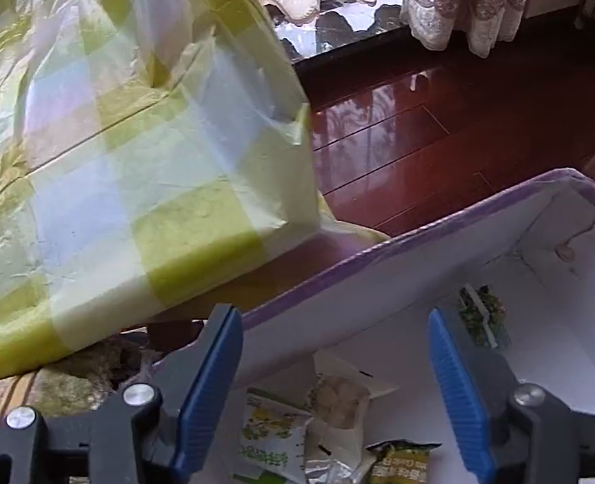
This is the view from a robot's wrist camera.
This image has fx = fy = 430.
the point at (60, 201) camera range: 219 mm
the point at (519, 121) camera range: 1008 mm
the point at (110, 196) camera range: 217 mm
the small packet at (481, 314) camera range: 286 mm
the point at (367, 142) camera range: 1002 mm
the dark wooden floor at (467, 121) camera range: 1015 mm
